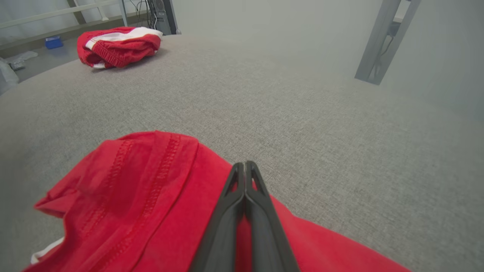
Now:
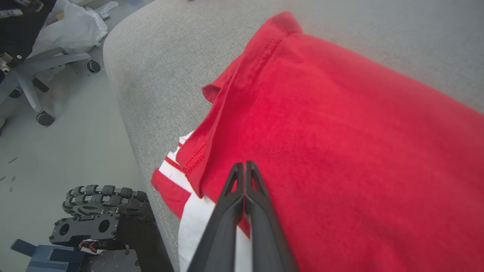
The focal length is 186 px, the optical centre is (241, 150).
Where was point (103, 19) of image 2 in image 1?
[15, 69]
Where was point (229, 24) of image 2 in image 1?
[124, 103]
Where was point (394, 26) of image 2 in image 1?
[268, 114]
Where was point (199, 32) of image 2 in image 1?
[91, 110]
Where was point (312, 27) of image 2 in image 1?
[201, 113]
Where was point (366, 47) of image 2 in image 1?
[243, 137]
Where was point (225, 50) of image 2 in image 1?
[113, 134]
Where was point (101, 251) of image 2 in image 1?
out of view
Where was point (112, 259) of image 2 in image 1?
out of view
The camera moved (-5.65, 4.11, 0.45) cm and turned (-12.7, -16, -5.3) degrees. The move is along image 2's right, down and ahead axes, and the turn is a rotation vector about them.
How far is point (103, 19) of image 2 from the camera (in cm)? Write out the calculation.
Same point in image 1: (15, 69)
Lens distortion: too large to triangulate
Depth by eye ≈ 137.1 cm
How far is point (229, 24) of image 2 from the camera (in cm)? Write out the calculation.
Same point in image 1: (124, 103)
Lens distortion: small
Without the rotation = (124, 103) rotated by (12.7, 16, 5.3) degrees = (187, 56)
Shift in x = 187 - 229 = -42 px
Pixels from centre = 187 - 241 = -54 px
Depth = (focal length × move right - pixels from centre × move ahead) / shift = (186 × (-5.65) - (-54) × 0.45) / (-42) = (-1050.9 - (-24.3)) / (-42) = -1026.6 / (-42) = 24.4 cm
